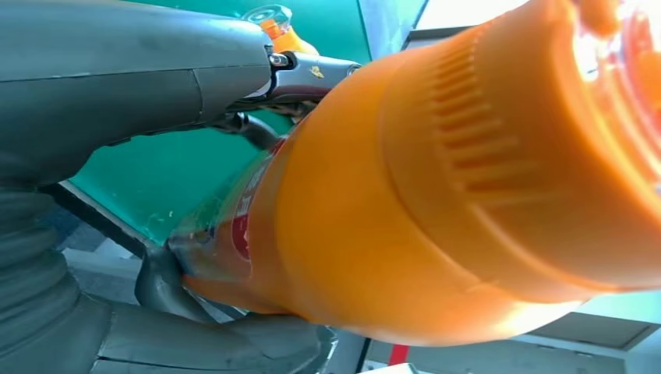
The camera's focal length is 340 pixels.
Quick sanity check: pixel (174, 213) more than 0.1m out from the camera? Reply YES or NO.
YES.
